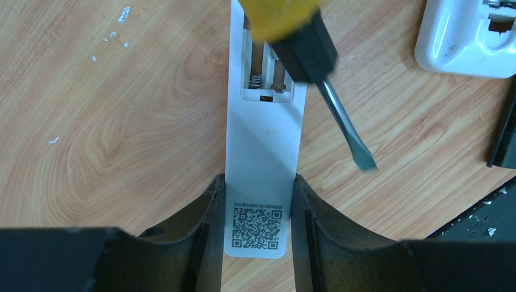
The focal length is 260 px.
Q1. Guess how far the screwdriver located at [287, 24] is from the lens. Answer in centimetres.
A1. Approximately 5.9 centimetres.

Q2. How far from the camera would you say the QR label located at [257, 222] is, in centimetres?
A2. About 13.6 centimetres from the camera.

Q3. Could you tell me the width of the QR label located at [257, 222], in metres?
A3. roughly 0.024 metres

